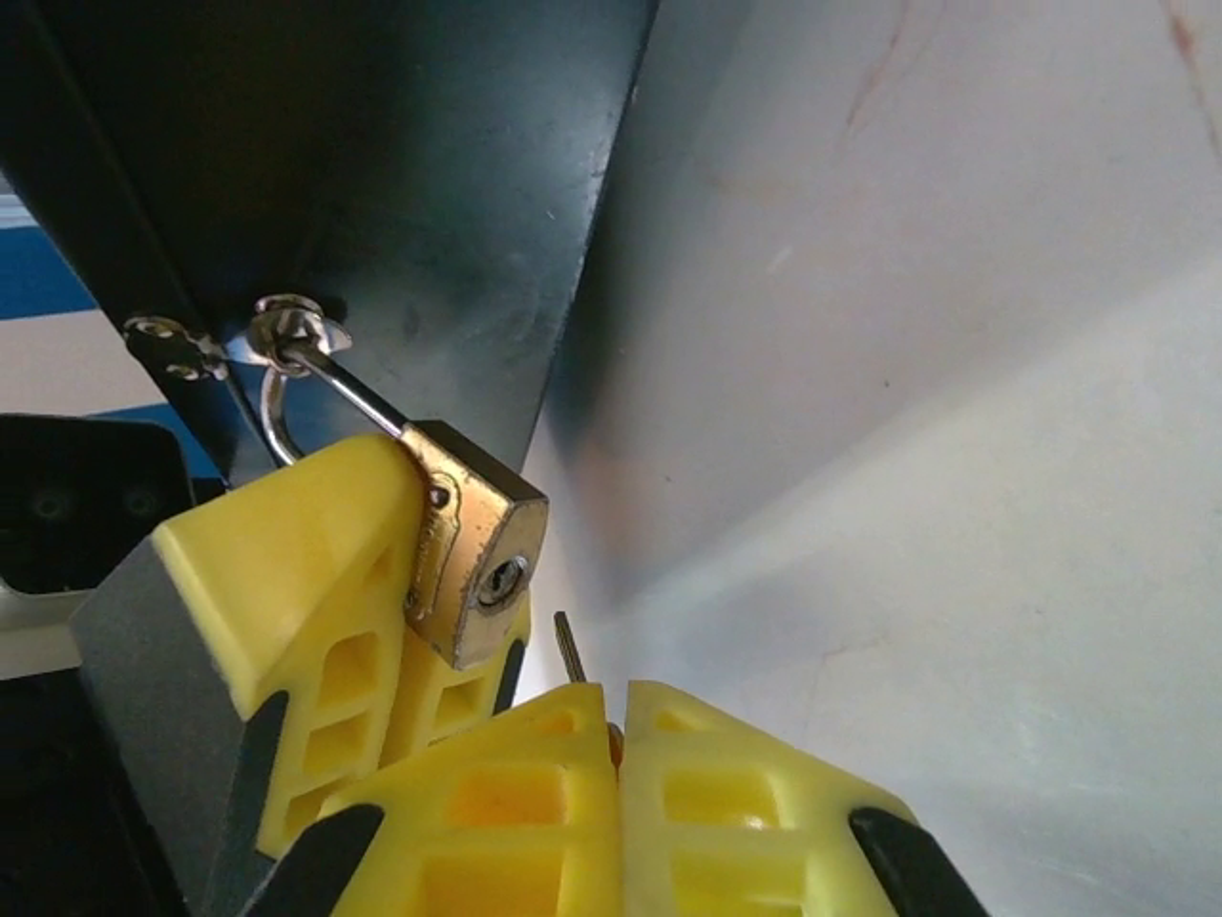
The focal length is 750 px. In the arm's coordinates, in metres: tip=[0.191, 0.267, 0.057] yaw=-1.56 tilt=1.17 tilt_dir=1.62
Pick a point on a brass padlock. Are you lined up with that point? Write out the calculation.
Brass padlock: pixel (474, 556)
Where the gripper would land if it went straight down: (925, 625)
Gap right in the picture ~ -0.029 m
Gap up in the picture ~ 0.009 m
Picture right, in the arm's axes = (cos(yaw), sin(yaw)) = (cos(-1.56), sin(-1.56)) = (0.011, -1.000)
Picture up, in the arm's axes = (-sin(yaw), cos(yaw)) = (1.000, 0.011)
Move = gap right * picture right + gap up * picture up = -0.029 * (0.011, -1.000) + 0.009 * (1.000, 0.011) = (0.009, 0.029) m
Goal = tip + move = (0.191, 0.267) + (0.009, 0.029) = (0.200, 0.296) m
Distance to move = sqrt(0.009**2 + 0.029**2) = 0.030 m
Lined up (within 0.02 m)? 0.030 >= 0.02, so no
